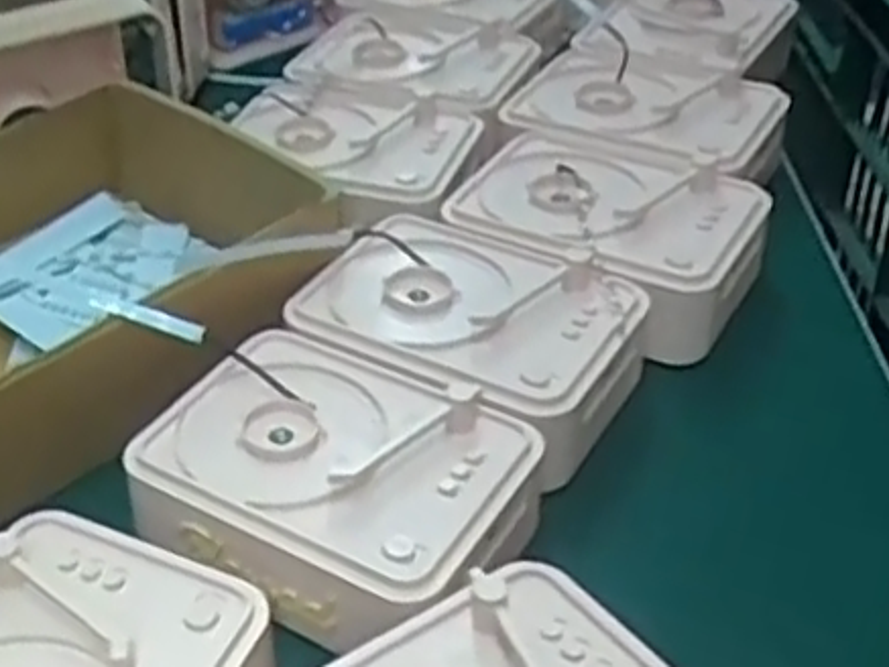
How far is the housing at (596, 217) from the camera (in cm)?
54.8
